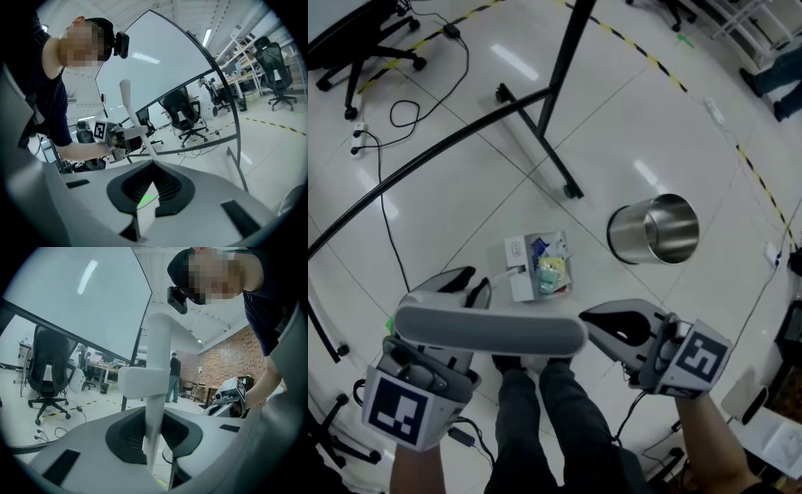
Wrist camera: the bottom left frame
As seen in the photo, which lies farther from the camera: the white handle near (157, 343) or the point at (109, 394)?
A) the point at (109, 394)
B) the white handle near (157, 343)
A)

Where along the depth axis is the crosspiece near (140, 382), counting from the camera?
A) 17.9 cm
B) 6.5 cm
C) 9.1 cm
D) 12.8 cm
B)

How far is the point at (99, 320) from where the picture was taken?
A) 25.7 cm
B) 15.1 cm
A)

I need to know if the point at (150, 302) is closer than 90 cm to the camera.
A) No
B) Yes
A)

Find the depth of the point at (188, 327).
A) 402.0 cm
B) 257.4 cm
B)

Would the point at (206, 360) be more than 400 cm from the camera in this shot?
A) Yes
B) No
B)

